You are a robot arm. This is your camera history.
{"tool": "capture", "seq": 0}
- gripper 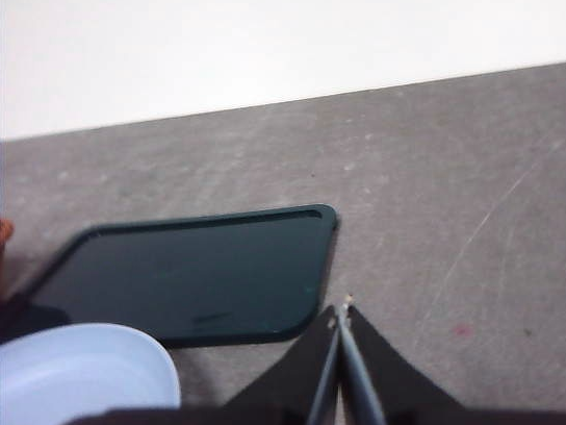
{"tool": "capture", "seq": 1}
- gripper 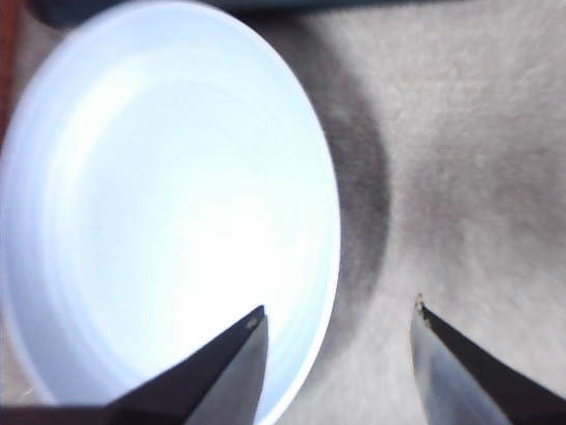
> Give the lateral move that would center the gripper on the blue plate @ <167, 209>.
8.4 centimeters left
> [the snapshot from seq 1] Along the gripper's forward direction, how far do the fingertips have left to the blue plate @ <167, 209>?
11.0 centimeters
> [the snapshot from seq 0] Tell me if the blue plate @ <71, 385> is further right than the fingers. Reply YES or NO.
NO
